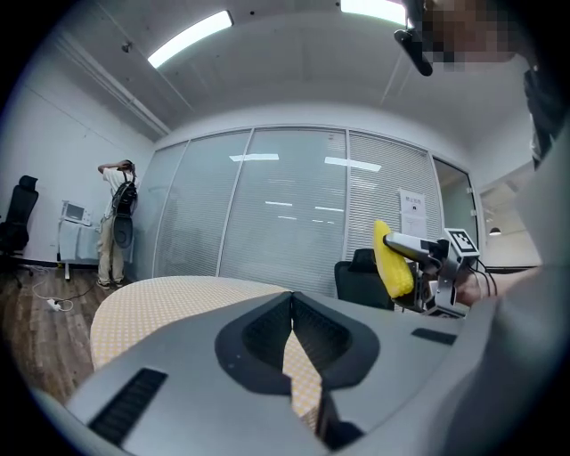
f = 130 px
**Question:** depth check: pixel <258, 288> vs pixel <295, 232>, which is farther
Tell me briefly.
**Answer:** pixel <295, 232>

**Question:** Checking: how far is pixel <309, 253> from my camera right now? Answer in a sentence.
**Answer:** It's roughly 1082 millimeters from the lens.

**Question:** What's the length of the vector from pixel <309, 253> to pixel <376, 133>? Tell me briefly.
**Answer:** 1504 millimeters

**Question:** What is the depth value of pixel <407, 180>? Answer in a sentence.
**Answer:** The depth is 1053 millimeters.

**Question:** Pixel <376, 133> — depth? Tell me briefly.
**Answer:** Roughly 1150 millimeters.

